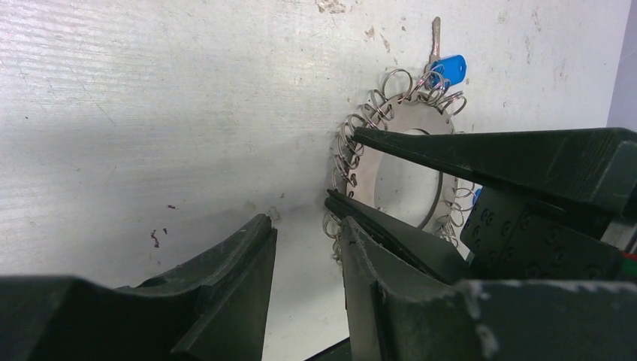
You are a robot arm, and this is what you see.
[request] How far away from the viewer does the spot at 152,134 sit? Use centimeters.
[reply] 14.0
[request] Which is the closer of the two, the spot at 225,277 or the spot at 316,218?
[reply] spot at 225,277
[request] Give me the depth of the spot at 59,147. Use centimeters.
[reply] 12.2
